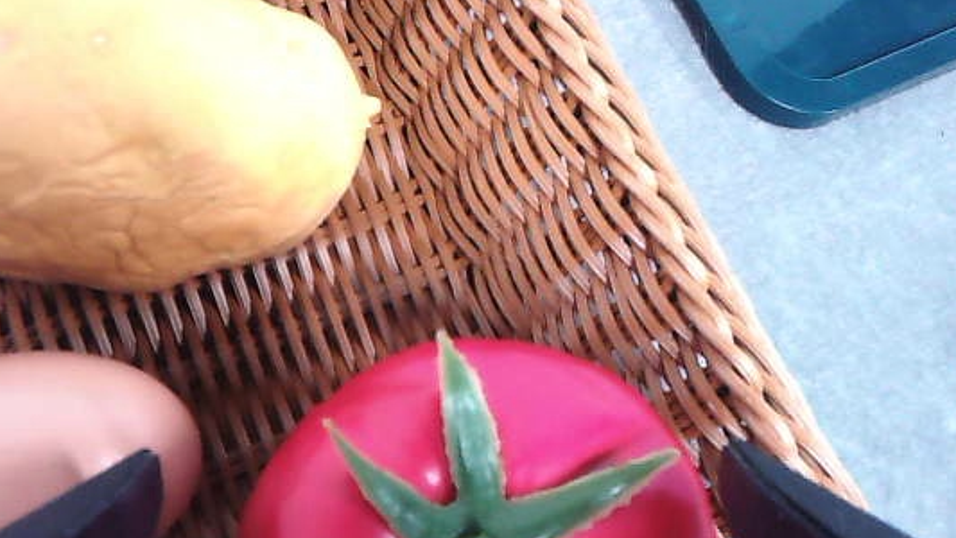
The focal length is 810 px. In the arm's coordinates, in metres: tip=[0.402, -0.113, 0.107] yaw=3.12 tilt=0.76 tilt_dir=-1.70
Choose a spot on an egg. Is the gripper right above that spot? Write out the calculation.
Egg: pixel (9, 442)
Spot straight below the gripper: (450, 467)
Offset right in the picture ≈ -0.075 m
Offset up in the picture ≈ 0.008 m
Picture right, in the arm's axes = (cos(yaw), sin(yaw)) = (cos(3.12), sin(3.12)) = (-1.000, 0.022)
Picture up, in the arm's axes = (-sin(yaw), cos(yaw)) = (-0.022, -1.000)
Move = offset right × picture right + offset up × picture up = -0.075 × (-1.000, 0.022) + 0.008 × (-0.022, -1.000) = (0.075, -0.010) m
New position = tip + move = (0.402, -0.113) + (0.075, -0.010) = (0.477, -0.123) m
Distance to move = √(0.075² + (-0.010)²) = 0.076 m
Lined up (within 0.02 m)? 0.076 ≥ 0.02, so no
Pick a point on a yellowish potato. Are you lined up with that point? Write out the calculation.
Yellowish potato: pixel (108, 117)
Spot straight below the gripper: (450, 467)
Offset right in the picture ≈ -0.059 m
Offset up in the picture ≈ 0.062 m
Picture right, in the arm's axes = (cos(yaw), sin(yaw)) = (cos(3.12), sin(3.12)) = (-1.000, 0.022)
Picture up, in the arm's axes = (-sin(yaw), cos(yaw)) = (-0.022, -1.000)
Move = offset right × picture right + offset up × picture up = -0.059 × (-1.000, 0.022) + 0.062 × (-0.022, -1.000) = (0.058, -0.063) m
New position = tip + move = (0.402, -0.113) + (0.058, -0.063) = (0.460, -0.176) m
Distance to move = √(0.058² + (-0.063)²) = 0.086 m
Lined up (within 0.02 m)? 0.086 ≥ 0.02, so no
